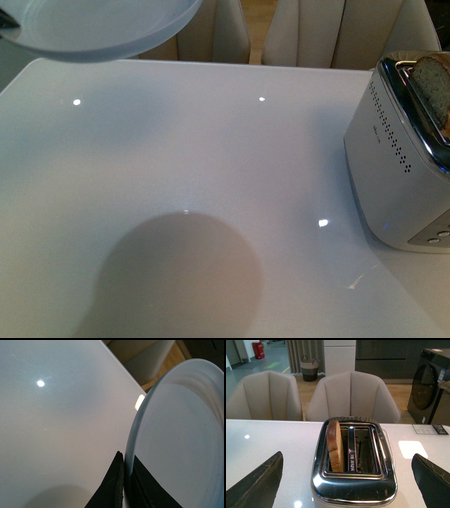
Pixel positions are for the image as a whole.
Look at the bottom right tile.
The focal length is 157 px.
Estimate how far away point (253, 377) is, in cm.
92.2
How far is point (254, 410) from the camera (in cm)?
96.4
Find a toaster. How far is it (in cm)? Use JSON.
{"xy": [354, 484], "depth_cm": 25.2}
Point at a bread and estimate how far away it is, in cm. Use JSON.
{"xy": [335, 445], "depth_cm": 28.5}
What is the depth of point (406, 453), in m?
0.576
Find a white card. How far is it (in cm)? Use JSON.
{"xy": [411, 449], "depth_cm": 59.6}
